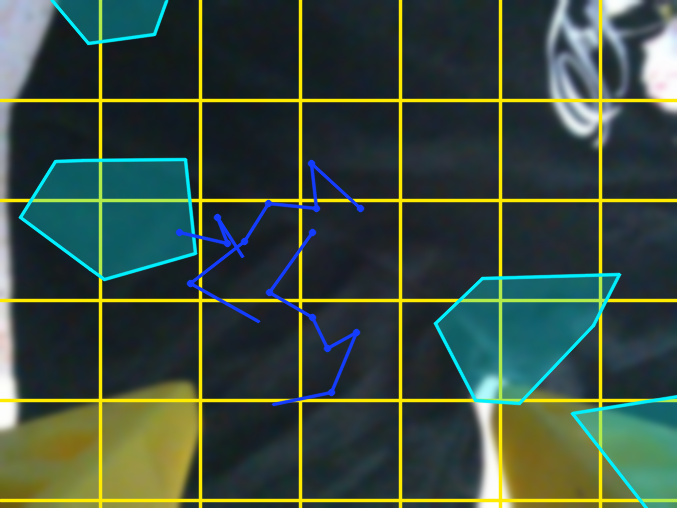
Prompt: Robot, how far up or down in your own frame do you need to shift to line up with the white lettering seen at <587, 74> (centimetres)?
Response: up by 5.8 centimeters

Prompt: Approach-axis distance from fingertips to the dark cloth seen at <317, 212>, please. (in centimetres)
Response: roughly 9.9 centimeters

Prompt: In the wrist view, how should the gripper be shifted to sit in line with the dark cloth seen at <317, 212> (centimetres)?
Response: left by 1.2 centimeters, then up by 0.8 centimeters

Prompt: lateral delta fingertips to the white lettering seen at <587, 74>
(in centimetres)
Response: right by 13.4 centimeters

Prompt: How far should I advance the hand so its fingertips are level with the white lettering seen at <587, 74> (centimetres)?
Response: roughly 18.2 centimeters

